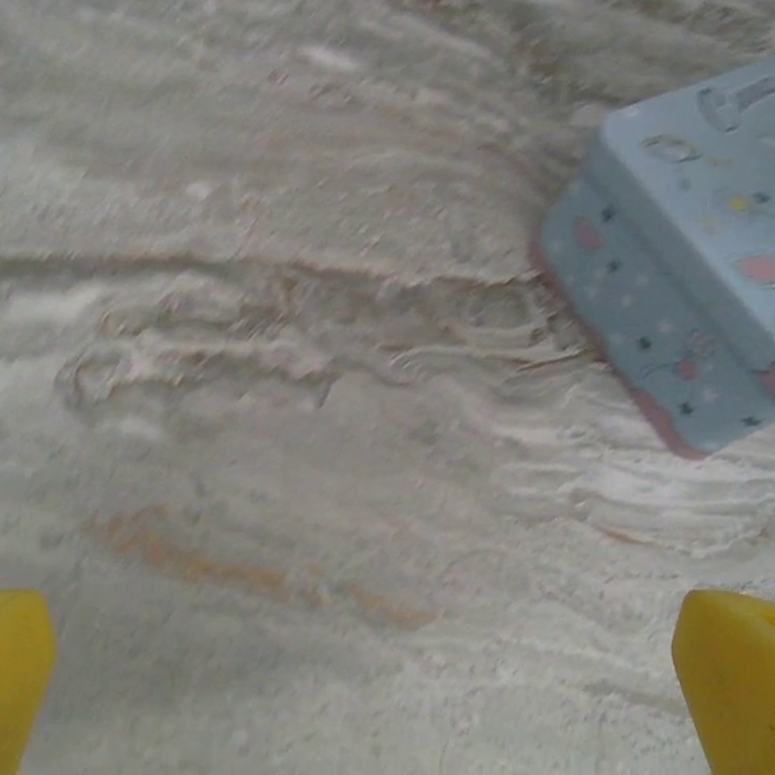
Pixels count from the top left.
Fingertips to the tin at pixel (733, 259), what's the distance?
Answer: 19.7 cm
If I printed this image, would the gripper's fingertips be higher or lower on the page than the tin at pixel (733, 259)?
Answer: lower
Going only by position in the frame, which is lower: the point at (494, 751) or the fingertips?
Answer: the point at (494, 751)
